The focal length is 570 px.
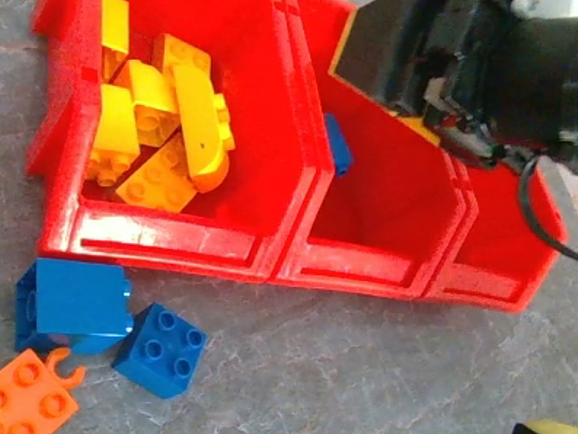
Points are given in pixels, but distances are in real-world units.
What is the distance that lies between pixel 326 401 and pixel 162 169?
6.32 inches

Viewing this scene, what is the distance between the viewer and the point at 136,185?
290 millimetres

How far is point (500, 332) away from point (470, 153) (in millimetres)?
226

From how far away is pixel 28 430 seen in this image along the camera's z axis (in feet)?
0.66

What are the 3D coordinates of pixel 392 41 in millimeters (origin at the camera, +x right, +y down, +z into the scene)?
(48, -82, 279)

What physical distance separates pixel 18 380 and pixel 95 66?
126mm

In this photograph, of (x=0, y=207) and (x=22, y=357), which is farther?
(x=0, y=207)

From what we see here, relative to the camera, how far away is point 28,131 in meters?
0.28

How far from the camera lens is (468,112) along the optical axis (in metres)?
0.27

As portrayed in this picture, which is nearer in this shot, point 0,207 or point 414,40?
point 0,207

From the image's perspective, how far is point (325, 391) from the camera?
1.085 feet

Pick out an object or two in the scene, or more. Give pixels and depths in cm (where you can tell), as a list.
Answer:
- end bin [492, 270]
- worktop [369, 386]: 35.5 cm

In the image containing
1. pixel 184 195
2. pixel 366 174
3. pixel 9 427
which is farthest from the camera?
pixel 366 174

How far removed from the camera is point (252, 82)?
12.93 inches

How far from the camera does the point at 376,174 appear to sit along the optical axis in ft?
1.35

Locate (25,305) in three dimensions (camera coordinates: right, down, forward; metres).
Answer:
(-0.113, 0.038, 0.233)

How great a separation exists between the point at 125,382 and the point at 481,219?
0.32 meters

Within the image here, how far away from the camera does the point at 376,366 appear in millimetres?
367
